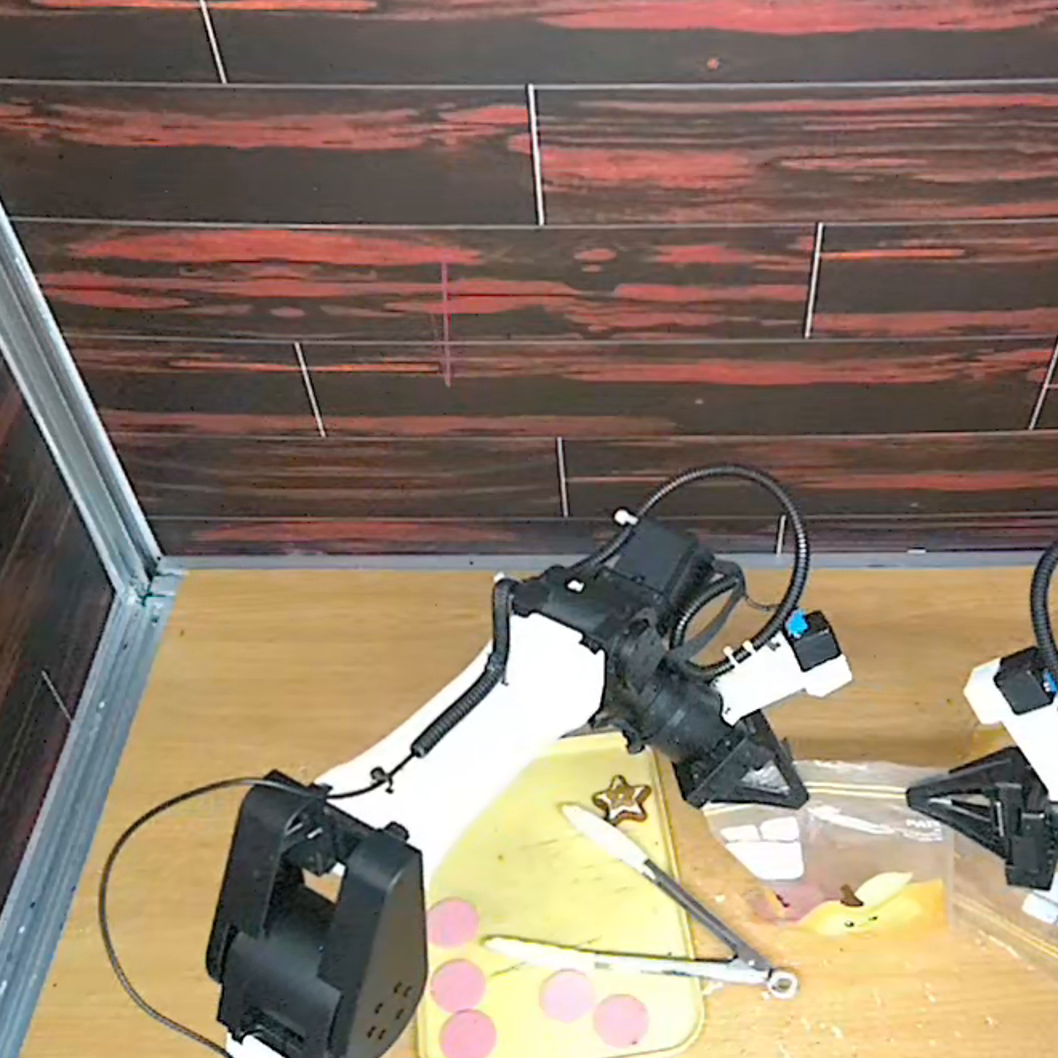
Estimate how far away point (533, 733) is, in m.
0.633
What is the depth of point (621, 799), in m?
1.021
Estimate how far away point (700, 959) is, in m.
0.931
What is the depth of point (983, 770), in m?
0.780
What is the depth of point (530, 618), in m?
0.669
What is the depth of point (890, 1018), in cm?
91.3
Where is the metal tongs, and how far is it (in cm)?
(733, 964), 91.0 cm
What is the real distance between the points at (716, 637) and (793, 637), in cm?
5.3
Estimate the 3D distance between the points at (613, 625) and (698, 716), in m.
0.130
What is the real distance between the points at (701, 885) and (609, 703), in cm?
34.1
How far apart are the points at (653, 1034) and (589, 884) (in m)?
0.140
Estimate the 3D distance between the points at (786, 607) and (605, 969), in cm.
33.8
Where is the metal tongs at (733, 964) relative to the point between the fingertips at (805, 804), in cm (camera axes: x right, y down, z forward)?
-4.7, 13.1, 6.3
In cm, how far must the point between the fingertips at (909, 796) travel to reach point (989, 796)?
6.9
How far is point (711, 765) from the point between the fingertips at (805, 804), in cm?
10.4
